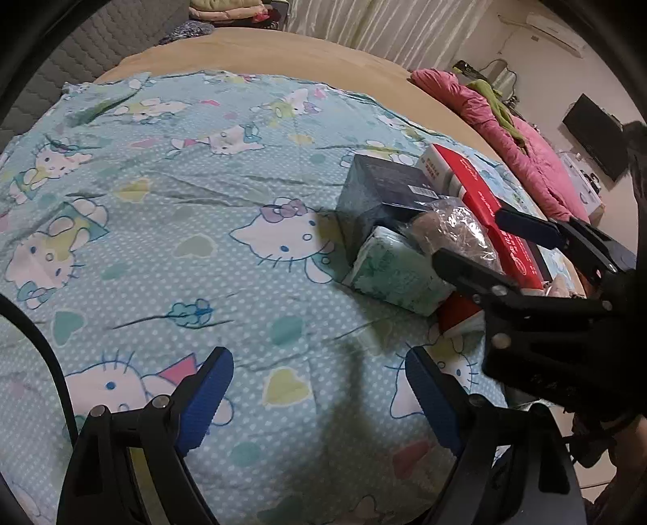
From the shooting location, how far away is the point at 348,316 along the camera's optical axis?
0.585 ft

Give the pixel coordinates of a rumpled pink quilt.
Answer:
(543, 171)

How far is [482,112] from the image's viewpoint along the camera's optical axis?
26.65 inches

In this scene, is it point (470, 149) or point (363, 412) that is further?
point (470, 149)

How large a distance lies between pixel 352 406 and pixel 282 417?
0.046 m

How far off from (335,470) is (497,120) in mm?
1245

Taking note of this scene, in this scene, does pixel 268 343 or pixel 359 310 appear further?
pixel 359 310

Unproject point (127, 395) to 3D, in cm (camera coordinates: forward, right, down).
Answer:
(10.1, -11.4, 6.7)

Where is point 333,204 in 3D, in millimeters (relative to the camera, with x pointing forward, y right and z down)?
(242, 13, -78)

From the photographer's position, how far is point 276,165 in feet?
0.781

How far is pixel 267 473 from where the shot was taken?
0.107 meters

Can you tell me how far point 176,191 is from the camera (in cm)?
18.0

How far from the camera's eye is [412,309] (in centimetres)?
19.1

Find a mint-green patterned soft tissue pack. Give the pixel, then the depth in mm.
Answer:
(398, 275), 171 mm

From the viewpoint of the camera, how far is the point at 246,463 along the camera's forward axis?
0.352ft

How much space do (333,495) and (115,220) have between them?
0.838 ft

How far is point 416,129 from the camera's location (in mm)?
445

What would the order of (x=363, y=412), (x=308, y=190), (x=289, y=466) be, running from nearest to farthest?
(x=289, y=466) < (x=363, y=412) < (x=308, y=190)

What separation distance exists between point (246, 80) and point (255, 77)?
0.106 feet
